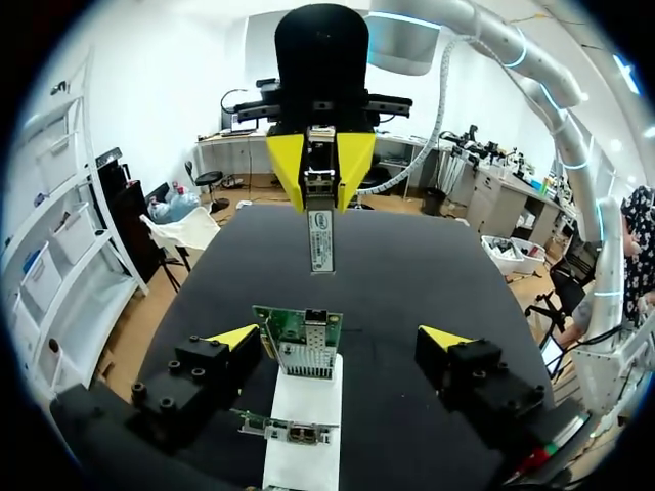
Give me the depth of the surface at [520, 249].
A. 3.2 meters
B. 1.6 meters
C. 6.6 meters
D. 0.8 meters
B.

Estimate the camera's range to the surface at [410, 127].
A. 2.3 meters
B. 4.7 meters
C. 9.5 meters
A.

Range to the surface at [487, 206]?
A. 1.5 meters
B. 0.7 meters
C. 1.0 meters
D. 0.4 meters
A.

